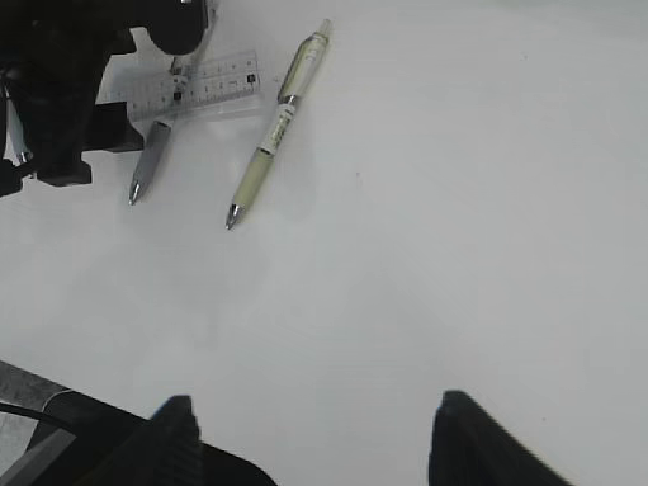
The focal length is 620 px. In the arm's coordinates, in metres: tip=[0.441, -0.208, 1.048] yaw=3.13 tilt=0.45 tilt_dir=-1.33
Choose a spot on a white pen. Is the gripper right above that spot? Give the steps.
White pen: at (311, 50)
Spot straight below the gripper: (354, 324)
Error right in the picture ~ -0.027 m
Error up in the picture ~ 0.173 m
Picture right, in the arm's axes = (cos(yaw), sin(yaw)) = (cos(3.13), sin(3.13)) = (-1.000, 0.012)
Picture up, in the arm's axes = (-sin(yaw), cos(yaw)) = (-0.012, -1.000)
Move = error right * picture right + error up * picture up = -0.027 * (-1.000, 0.012) + 0.173 * (-0.012, -1.000) = (0.025, -0.173) m
Goal = tip + move = (0.441, -0.208) + (0.025, -0.173) = (0.466, -0.381) m
Distance to move = sqrt(0.025**2 + (-0.173)**2) = 0.175 m
Lined up (within 0.02 m)? 0.175 >= 0.02, so no
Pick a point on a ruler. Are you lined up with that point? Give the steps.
Ruler: at (216, 81)
Spot straight below the gripper: (354, 324)
Error right in the picture ~ -0.091 m
Error up in the picture ~ 0.158 m
Picture right, in the arm's axes = (cos(yaw), sin(yaw)) = (cos(3.13), sin(3.13)) = (-1.000, 0.012)
Picture up, in the arm's axes = (-sin(yaw), cos(yaw)) = (-0.012, -1.000)
Move = error right * picture right + error up * picture up = -0.091 * (-1.000, 0.012) + 0.158 * (-0.012, -1.000) = (0.089, -0.159) m
Goal = tip + move = (0.441, -0.208) + (0.089, -0.159) = (0.530, -0.367) m
Distance to move = sqrt(0.089**2 + (-0.159)**2) = 0.182 m
Lined up (within 0.02 m)? 0.182 >= 0.02, so no
